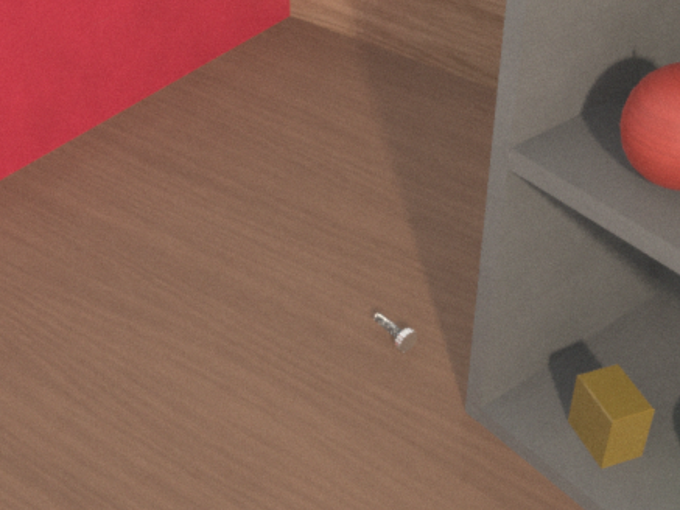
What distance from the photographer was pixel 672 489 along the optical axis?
69.6 cm

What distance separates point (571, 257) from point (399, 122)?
1.327 ft

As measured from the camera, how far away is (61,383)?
2.639ft

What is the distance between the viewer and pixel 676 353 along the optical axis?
800 millimetres

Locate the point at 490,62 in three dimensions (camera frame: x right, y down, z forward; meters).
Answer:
(0.165, -0.208, 1.135)

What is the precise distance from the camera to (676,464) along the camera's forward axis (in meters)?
0.713

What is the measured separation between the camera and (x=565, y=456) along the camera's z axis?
2.364 ft

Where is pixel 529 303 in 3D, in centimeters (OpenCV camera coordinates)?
(13.4, 3.4, 72.6)

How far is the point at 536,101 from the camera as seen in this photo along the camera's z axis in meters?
0.609

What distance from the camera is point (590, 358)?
797mm

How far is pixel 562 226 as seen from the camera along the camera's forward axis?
701 millimetres
